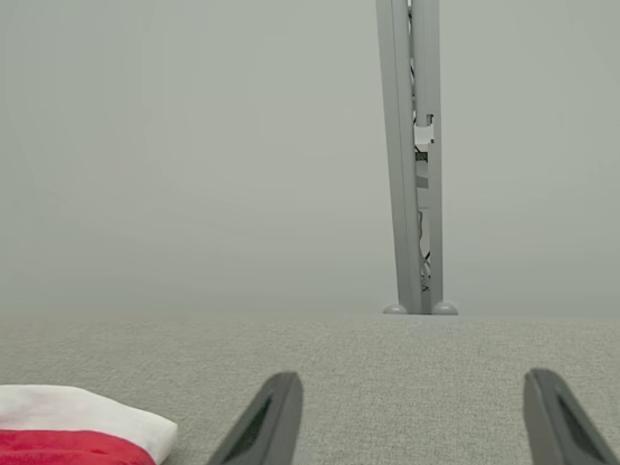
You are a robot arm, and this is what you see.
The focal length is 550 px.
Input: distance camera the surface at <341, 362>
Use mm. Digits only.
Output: 413
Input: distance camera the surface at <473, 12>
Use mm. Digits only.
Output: 670
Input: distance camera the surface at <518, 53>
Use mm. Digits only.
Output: 665
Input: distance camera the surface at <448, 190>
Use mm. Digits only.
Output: 742
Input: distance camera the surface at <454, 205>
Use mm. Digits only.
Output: 746
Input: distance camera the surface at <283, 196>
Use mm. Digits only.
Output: 803
